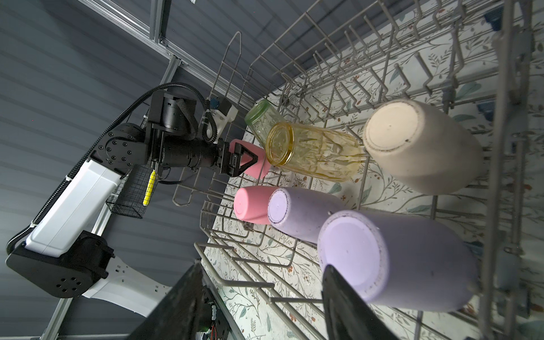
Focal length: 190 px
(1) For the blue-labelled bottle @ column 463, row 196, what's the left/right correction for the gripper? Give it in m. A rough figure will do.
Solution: I can't find the blue-labelled bottle in this picture.
